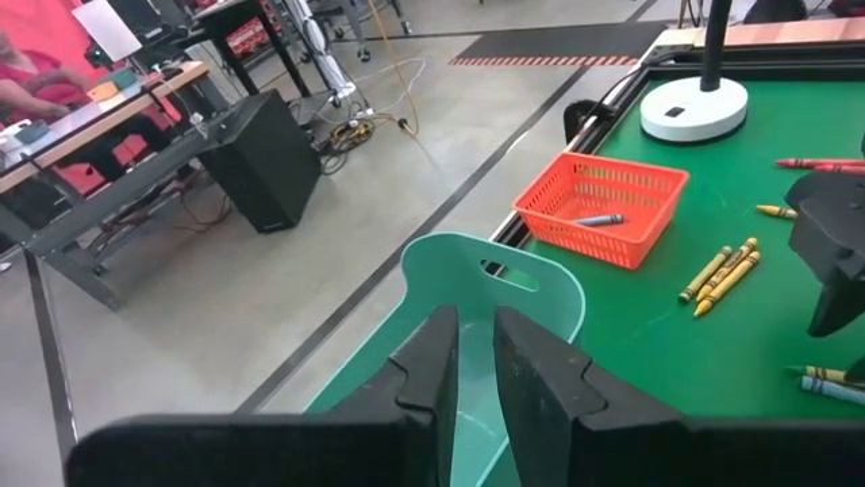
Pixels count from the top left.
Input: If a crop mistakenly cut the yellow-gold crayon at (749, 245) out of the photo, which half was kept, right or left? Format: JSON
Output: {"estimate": "left"}
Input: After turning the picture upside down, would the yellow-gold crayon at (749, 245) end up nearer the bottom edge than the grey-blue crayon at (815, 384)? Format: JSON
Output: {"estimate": "yes"}
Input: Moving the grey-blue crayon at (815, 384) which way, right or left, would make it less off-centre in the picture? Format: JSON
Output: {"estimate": "left"}
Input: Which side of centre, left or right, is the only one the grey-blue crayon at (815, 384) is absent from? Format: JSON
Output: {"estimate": "left"}
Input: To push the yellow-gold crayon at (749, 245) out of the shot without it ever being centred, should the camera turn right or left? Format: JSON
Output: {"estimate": "left"}
